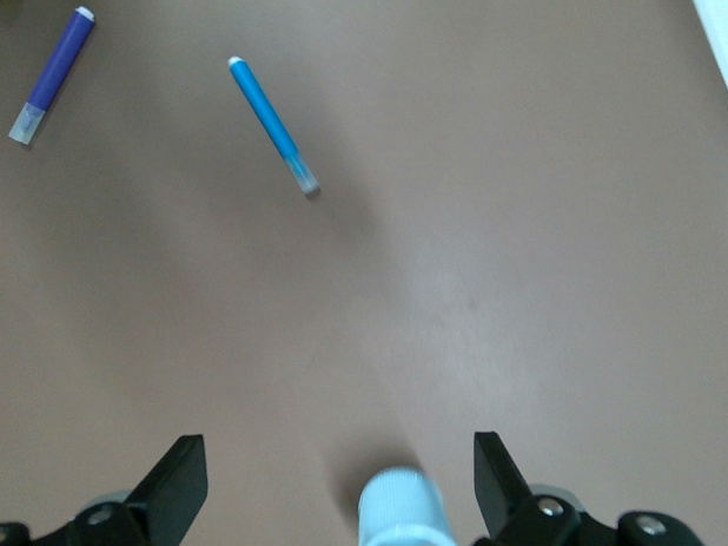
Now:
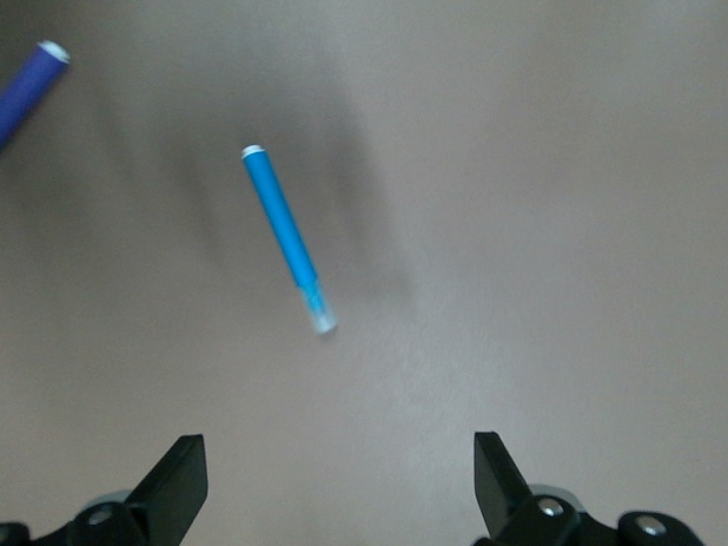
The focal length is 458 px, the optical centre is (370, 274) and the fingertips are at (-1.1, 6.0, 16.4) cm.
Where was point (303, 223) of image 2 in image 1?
[281, 111]
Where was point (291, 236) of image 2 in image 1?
[273, 120]
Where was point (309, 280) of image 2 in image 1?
[291, 151]
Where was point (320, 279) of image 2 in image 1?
[300, 153]
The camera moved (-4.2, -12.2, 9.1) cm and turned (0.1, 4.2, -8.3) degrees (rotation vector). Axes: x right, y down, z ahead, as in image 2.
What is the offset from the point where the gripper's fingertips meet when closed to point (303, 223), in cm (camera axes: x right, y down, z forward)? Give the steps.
Same point in image 1: (281, 111)
Lens distortion: small
Corrected for the turn = (281, 111) rotated by (-0.1, -4.2, 8.3) degrees = (271, 96)
Disparity in y = 96 - 223 = -127 px
Pixels from centre = 96 - 274 = -178 px
Depth = (focal length · move down - pixels from centre · move ahead) / disparity = (458 · (-12.2) - (-178) · 9.1) / (-127) = (-5587.6 - (-1619.8)) / (-127) = -3967.8 / (-127) = 31.2 cm
Right of the camera = (x - centre x) · depth / focal length = (303 - 370) · 31.2 / 458 = -4.6 cm
Down from the camera = (y - centre y) · depth / focal length = (223 - 274) · 31.2 / 458 = -3.5 cm
From the fingertips = (right, down, depth) - fingertips = (-4.6, -3.5, 31.2) - (-1.1, 6.0, 16.4) = (-3.5, -9.5, 14.8) cm
Between the fingers? no
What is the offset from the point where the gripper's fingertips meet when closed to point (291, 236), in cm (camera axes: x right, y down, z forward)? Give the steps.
Same point in image 1: (273, 120)
Lens distortion: small
Corrected for the turn = (273, 120) rotated by (-0.1, -4.2, 8.3) degrees = (261, 103)
Disparity in y = 103 - 236 = -133 px
Pixels from centre = 103 - 274 = -171 px
Depth = (focal length · move down - pixels from centre · move ahead) / disparity = (458 · (-12.2) - (-171) · 9.1) / (-133) = (-5587.6 - (-1556.1)) / (-133) = -4031.5 / (-133) = 30.3 cm
Right of the camera = (x - centre x) · depth / focal length = (291 - 370) · 30.3 / 458 = -5.2 cm
Down from the camera = (y - centre y) · depth / focal length = (236 - 274) · 30.3 / 458 = -2.5 cm
From the fingertips = (right, down, depth) - fingertips = (-5.2, -2.5, 30.3) - (-1.1, 6.0, 16.4) = (-4.1, -8.5, 13.9) cm
Between the fingers? no
